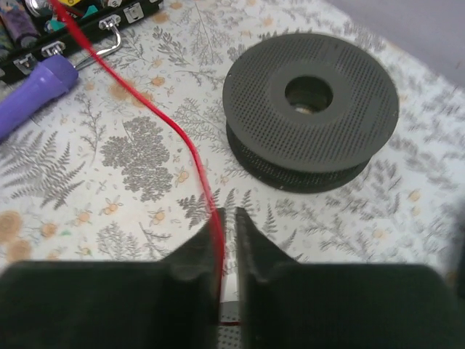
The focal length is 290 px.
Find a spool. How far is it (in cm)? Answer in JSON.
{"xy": [310, 103], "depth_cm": 37.2}
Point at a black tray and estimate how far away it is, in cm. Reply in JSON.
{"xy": [18, 65], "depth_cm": 41.9}
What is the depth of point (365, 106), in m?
0.315
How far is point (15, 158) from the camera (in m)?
0.386
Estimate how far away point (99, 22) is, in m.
0.441
